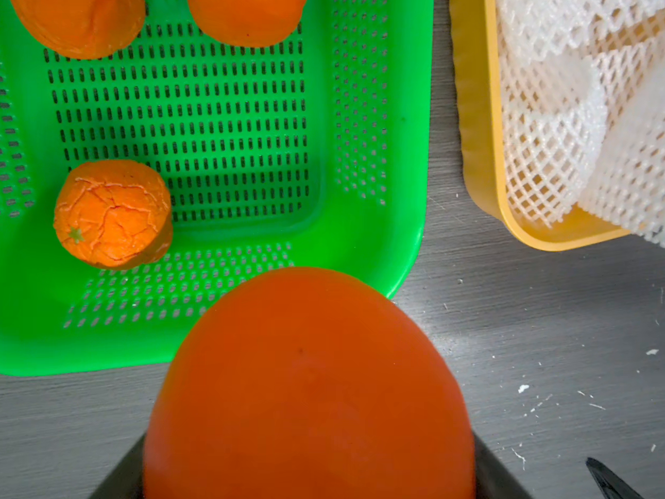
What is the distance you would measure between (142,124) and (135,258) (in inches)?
3.52

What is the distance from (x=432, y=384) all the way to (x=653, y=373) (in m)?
0.448

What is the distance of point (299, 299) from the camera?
7.2 cm

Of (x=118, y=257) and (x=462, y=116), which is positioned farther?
(x=462, y=116)

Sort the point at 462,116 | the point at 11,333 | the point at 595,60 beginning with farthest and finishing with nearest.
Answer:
the point at 462,116 → the point at 595,60 → the point at 11,333

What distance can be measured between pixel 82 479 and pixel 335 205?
30.8 centimetres

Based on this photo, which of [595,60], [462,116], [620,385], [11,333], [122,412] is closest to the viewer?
[11,333]

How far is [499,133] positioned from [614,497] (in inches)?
8.07

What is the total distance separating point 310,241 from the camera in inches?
10.12

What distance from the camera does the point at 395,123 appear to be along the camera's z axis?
182 millimetres

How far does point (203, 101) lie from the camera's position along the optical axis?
0.234m

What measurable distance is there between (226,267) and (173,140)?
0.092 meters

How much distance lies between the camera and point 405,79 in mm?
173

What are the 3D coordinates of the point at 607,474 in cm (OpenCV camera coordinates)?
(15.3, 11.8, 22.2)

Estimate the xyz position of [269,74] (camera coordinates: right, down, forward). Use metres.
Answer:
(-0.044, -0.114, 0.238)

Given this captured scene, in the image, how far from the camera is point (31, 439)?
0.278m

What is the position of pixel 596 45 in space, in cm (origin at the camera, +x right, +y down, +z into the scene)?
(14.7, -10.8, 21.0)

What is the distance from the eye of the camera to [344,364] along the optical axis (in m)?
0.065

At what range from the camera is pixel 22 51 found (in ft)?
0.656

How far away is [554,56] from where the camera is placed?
0.206m

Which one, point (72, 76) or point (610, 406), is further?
point (610, 406)

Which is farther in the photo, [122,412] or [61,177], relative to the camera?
[122,412]

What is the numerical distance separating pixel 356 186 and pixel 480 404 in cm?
25.1
